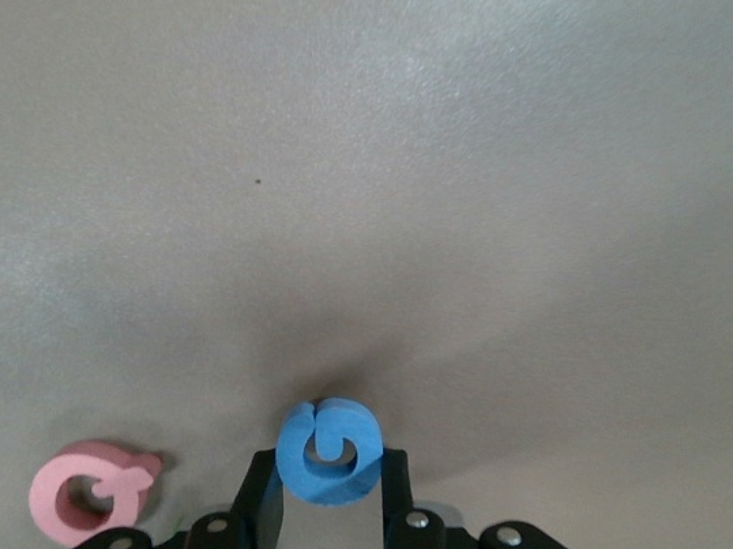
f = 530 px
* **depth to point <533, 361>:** 164 mm.
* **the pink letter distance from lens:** 156 mm.
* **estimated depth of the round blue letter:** 145 mm.
